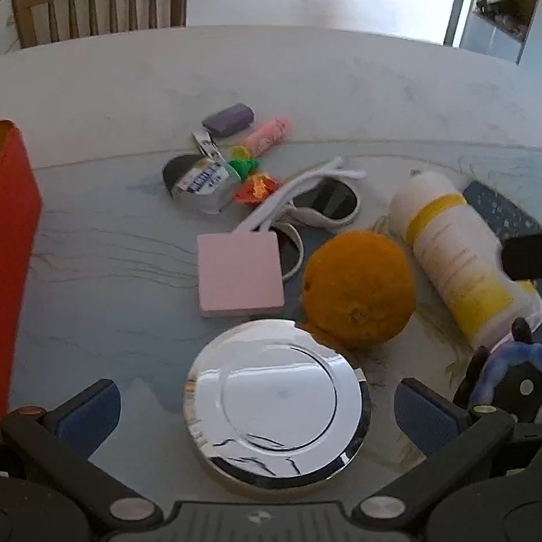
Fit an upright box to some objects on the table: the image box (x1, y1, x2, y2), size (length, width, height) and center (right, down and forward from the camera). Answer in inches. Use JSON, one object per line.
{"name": "orange fruit", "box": [301, 231, 416, 349], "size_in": [1.8, 1.7, 1.9], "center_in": [1.5, 0.7, 7.6]}

